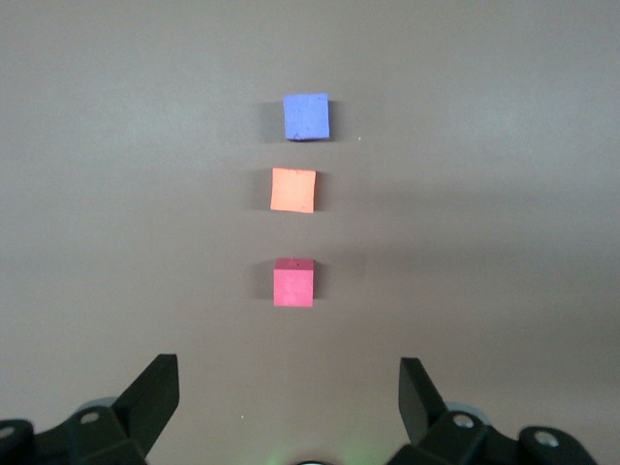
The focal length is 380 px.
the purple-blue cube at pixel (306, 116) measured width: 2.4 inches
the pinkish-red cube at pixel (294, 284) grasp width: 2.4 inches
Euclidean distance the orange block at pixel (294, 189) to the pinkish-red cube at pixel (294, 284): 5.7 inches
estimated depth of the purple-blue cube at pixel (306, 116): 20.5 inches
